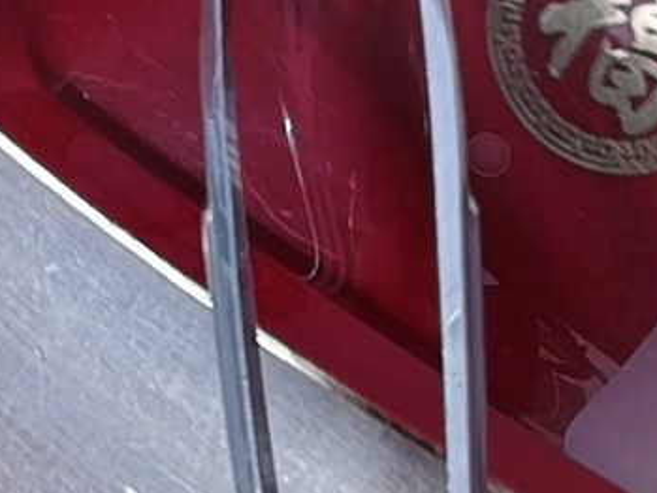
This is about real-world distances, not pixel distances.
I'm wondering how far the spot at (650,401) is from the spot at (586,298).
2.9cm
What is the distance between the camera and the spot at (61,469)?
14.4cm
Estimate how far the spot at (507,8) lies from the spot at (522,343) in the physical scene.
6.7cm
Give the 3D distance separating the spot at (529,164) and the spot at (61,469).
13.0cm
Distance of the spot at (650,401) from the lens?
12.3cm
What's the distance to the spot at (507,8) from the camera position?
11.5cm
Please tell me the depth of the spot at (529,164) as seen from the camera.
11.9cm
